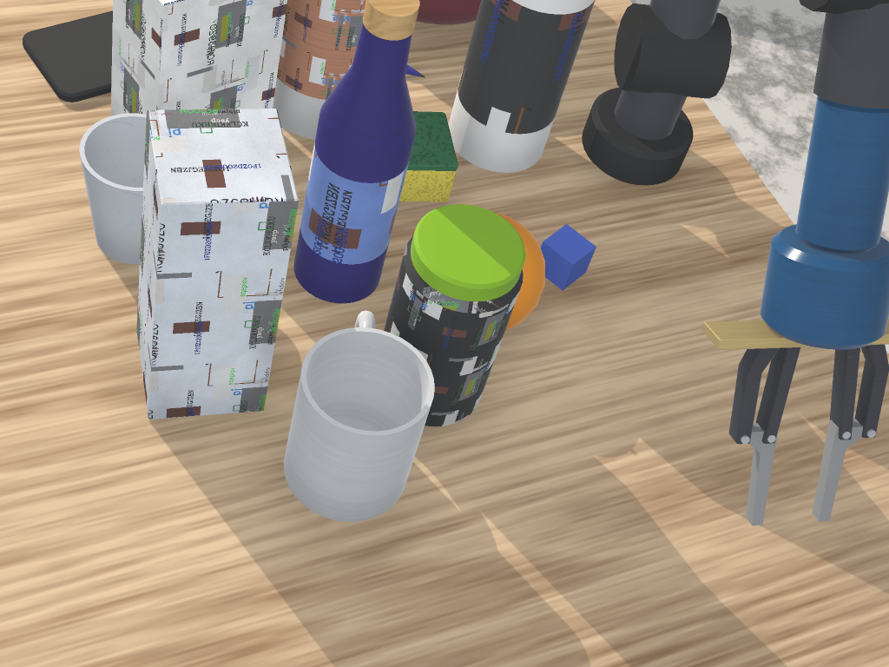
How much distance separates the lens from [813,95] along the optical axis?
2201 mm

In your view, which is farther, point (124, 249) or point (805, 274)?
point (124, 249)

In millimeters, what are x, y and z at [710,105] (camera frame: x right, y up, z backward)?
(405, 347, -2134)

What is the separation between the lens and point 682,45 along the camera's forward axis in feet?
3.26

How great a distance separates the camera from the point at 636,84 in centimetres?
100.8

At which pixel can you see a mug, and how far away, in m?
(360,397), 0.863 m

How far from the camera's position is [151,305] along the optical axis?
2.599 feet

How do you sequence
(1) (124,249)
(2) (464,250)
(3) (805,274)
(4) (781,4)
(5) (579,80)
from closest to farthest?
(3) (805,274)
(2) (464,250)
(1) (124,249)
(5) (579,80)
(4) (781,4)

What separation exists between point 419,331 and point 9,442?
0.822 feet

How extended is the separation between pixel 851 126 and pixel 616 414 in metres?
0.30

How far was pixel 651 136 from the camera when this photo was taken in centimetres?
105.6

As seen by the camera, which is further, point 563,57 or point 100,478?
point 563,57

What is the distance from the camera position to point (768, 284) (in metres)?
0.73

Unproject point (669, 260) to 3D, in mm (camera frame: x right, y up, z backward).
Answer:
(166, 53, -1032)

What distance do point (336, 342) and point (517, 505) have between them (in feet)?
0.52

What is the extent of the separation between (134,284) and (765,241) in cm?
47.2

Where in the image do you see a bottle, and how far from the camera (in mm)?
[359, 161], 843 mm

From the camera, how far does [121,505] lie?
2.671 feet

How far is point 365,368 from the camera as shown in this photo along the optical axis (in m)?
0.84
